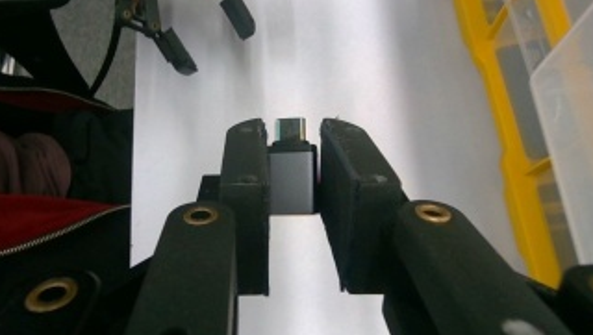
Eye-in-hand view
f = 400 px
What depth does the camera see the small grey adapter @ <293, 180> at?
Around 9.5 cm.
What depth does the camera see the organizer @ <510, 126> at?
Around 33.5 cm.
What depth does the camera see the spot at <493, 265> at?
Around 6.4 cm.
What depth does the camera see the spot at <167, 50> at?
Around 31.6 cm.
